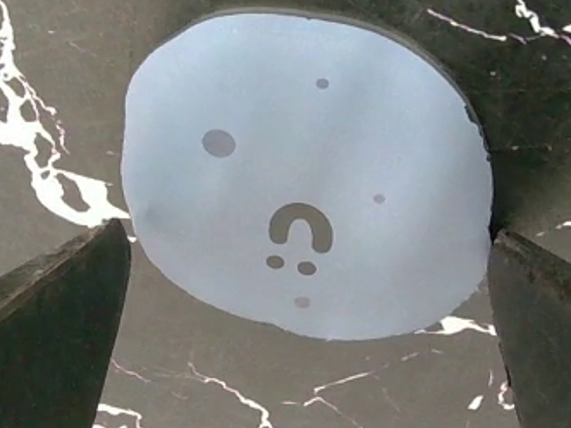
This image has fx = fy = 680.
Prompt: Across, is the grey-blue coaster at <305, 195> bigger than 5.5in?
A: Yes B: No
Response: B

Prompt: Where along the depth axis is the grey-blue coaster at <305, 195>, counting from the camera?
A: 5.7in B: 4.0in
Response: A

